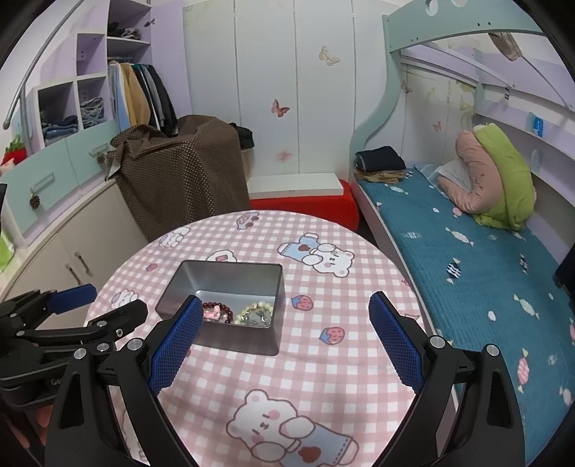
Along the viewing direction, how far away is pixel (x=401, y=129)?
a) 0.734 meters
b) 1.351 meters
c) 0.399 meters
b
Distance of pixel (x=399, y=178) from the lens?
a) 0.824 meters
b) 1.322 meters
b
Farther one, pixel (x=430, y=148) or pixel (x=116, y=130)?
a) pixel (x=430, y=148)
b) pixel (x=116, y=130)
a
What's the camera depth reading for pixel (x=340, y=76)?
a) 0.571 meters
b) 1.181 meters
b
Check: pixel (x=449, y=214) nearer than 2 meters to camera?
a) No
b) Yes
b
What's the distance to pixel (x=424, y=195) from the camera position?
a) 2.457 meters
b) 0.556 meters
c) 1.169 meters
c
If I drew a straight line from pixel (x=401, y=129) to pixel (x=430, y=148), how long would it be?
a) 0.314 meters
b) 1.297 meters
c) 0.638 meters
a
